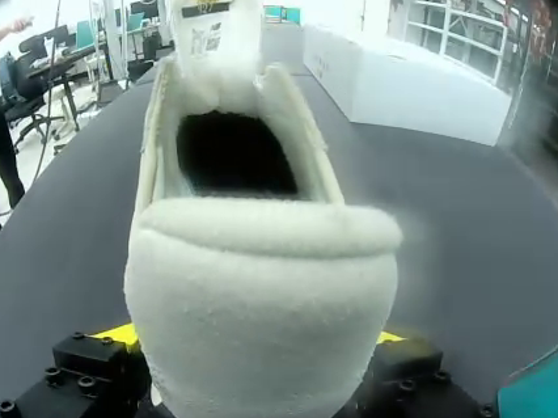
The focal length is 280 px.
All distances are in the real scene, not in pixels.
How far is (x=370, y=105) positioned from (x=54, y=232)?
371 mm

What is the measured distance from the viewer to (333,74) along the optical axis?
0.394 meters

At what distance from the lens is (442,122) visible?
1.117ft

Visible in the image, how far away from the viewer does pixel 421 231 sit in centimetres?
20.0

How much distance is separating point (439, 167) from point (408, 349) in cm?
26.6

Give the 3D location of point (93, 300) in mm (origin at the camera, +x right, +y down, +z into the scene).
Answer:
(-113, 56, 136)

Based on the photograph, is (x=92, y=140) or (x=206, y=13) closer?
(x=206, y=13)

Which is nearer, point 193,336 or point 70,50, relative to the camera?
point 193,336

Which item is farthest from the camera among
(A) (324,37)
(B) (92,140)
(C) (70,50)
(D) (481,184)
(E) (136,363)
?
(C) (70,50)

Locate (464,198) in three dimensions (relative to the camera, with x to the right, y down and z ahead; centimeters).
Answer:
(19.3, -1.3, 24.0)

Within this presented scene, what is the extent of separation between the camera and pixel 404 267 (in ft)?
0.566

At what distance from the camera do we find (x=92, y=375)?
0.188ft

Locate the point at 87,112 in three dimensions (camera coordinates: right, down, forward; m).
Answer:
(-1.361, -0.728, 1.559)

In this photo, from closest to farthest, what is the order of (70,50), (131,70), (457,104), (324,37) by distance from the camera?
(457,104), (324,37), (70,50), (131,70)

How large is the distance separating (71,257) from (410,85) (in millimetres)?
405

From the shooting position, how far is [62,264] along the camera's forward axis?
15.2 cm

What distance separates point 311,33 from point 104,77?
202.3 cm

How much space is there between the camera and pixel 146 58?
2.847 m

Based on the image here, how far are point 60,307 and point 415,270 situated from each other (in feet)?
0.781

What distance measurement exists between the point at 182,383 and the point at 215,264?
1.55 inches

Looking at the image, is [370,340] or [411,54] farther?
[411,54]

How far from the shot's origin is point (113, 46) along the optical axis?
1.531 m

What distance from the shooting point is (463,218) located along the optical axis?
0.713ft
